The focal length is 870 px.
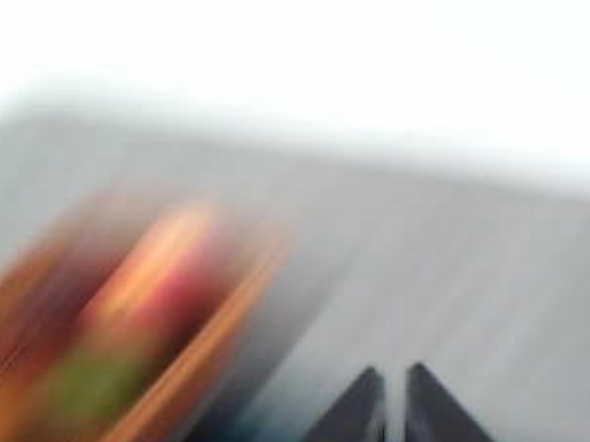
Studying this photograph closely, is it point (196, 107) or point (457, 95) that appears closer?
point (457, 95)

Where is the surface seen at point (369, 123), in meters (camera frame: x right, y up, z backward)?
(0.073, 0.096, -0.851)

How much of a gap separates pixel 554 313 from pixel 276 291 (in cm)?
21.4

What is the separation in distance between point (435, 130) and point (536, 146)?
0.098 metres

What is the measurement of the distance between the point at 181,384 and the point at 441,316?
0.651 ft

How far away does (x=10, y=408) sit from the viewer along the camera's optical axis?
0.618 meters

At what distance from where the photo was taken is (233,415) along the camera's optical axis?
1.945 feet

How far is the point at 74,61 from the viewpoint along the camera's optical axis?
37.28 inches

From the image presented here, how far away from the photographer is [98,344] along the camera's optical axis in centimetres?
57.6

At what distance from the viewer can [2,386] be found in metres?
0.635

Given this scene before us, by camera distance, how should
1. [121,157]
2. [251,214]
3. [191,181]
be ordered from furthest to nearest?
1. [121,157]
2. [191,181]
3. [251,214]

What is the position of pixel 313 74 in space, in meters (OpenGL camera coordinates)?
(0.018, 0.144, -0.854)

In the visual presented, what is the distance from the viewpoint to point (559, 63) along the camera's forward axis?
2.427 feet

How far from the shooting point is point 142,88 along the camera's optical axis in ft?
3.068

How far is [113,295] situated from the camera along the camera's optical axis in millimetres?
606

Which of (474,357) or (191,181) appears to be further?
(191,181)

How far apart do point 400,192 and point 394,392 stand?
0.786ft

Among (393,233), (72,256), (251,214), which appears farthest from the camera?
(251,214)

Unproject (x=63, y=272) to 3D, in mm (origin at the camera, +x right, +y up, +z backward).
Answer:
(-163, -36, -644)

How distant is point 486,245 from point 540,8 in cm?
20.7

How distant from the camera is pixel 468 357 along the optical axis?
602 mm

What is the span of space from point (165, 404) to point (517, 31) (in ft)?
1.408
